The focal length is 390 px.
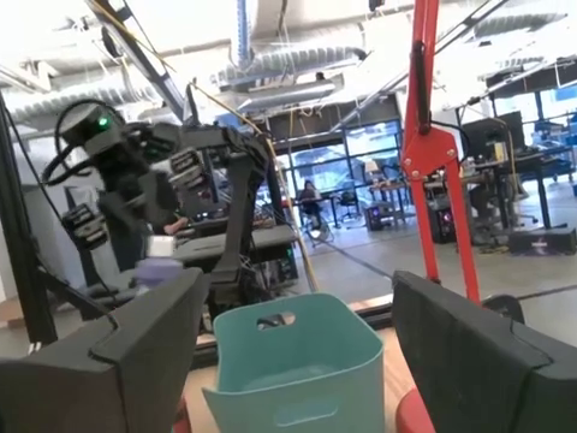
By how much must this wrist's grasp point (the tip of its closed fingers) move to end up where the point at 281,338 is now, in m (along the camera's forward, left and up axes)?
(0.457, 0.014, -0.159)

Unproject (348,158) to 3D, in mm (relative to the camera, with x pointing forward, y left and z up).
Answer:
(5951, -885, 877)

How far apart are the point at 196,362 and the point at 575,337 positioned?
2.356m

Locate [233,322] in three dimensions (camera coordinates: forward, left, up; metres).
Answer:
(0.549, 0.078, -0.151)

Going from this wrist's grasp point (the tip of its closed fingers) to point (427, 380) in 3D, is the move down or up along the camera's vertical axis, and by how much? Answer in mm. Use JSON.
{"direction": "down", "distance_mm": 17}

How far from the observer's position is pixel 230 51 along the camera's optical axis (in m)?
4.355

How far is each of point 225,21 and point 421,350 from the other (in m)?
4.456

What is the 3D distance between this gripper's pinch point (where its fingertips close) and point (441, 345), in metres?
0.040

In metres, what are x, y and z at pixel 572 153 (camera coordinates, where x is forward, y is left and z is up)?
(5.340, -3.745, 0.833)

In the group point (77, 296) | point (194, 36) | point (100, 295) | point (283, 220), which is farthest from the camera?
point (194, 36)

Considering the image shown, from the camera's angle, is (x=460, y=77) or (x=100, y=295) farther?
(x=460, y=77)

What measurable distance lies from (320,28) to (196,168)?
465.7 centimetres

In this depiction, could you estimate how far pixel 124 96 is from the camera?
4.445 m

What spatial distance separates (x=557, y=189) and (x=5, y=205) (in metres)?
6.672

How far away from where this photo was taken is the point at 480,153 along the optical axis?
4417 mm

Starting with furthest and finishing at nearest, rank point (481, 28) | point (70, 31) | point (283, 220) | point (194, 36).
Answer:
point (481, 28) → point (194, 36) → point (70, 31) → point (283, 220)

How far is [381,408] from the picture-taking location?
373mm

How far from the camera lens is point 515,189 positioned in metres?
4.369

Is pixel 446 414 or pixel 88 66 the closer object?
pixel 446 414

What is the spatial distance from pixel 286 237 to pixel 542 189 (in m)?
4.211

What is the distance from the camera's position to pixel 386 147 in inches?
236.37

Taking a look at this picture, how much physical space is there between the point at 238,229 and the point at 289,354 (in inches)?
10.58

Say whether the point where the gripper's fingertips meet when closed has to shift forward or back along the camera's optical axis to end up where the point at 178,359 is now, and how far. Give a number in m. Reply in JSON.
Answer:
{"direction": "back", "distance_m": 0.025}

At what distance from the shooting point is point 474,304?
0.278 ft

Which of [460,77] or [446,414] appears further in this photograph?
[460,77]

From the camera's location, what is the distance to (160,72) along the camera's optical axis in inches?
130.80

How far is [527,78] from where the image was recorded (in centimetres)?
547.2
